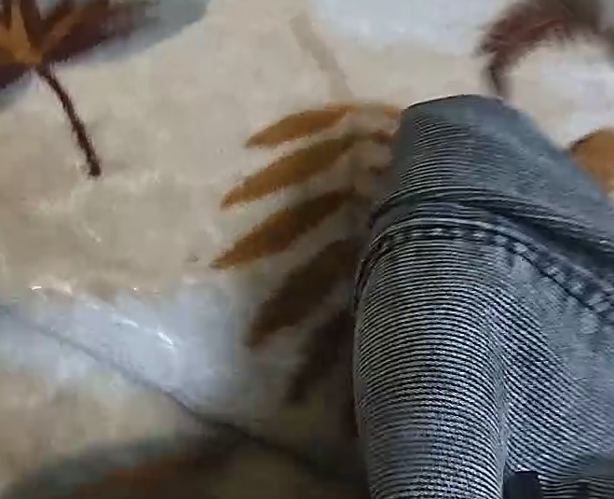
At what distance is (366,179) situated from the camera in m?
0.198

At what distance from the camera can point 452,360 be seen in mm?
113

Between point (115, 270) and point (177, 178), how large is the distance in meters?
0.034

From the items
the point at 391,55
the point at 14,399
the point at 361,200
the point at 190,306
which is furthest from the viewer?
the point at 391,55

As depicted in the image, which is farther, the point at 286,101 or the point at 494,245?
the point at 286,101

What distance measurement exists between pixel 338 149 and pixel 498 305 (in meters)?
0.095

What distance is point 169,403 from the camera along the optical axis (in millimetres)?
139

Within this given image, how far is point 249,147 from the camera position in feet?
0.592

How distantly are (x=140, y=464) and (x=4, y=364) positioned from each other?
0.041m

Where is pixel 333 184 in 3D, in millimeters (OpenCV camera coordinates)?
(8, -21, 191)

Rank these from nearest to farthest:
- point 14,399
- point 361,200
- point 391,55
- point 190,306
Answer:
point 14,399 → point 190,306 → point 361,200 → point 391,55

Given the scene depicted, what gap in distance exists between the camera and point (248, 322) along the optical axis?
0.518 ft

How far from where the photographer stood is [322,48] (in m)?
0.214

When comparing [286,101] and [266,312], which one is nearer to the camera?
[266,312]

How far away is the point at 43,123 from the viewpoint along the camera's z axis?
15.0 centimetres

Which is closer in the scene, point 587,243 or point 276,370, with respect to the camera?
point 587,243

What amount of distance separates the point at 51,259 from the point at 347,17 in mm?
155

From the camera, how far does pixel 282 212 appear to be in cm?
17.8

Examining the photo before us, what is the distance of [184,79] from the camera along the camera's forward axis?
0.177 meters

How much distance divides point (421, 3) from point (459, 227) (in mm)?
176

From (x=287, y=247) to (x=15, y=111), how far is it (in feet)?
0.301

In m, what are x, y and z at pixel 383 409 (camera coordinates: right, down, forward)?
(0.015, 0.032, 0.112)

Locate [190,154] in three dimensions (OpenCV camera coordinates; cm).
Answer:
(-3.5, -2.8, 16.9)
